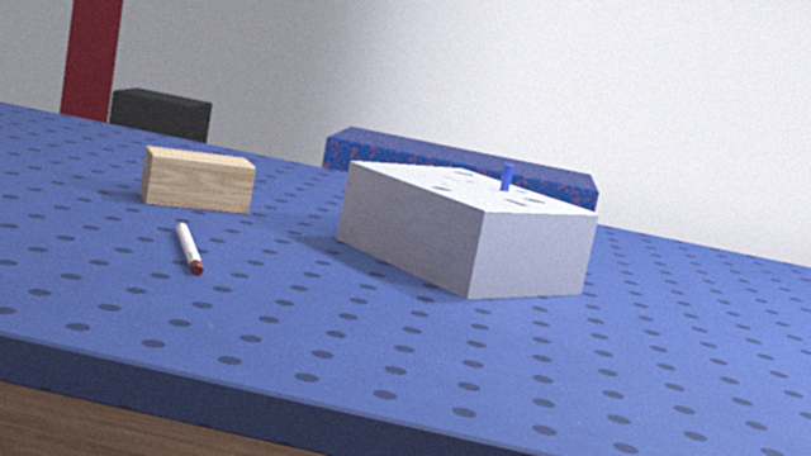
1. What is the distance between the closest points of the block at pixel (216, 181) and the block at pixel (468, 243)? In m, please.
~0.10 m
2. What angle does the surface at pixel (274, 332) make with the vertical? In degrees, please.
~90°
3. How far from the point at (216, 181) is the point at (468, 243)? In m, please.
~0.28 m
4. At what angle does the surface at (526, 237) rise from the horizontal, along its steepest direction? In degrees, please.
~90°
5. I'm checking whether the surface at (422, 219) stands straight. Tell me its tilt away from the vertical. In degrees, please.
~0°
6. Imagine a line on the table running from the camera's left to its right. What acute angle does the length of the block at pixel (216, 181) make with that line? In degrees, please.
~22°
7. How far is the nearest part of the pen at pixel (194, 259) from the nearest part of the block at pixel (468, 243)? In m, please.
~0.15 m
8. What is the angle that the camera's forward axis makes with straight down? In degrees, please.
~79°
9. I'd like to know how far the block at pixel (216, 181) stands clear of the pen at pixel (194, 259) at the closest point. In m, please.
~0.09 m
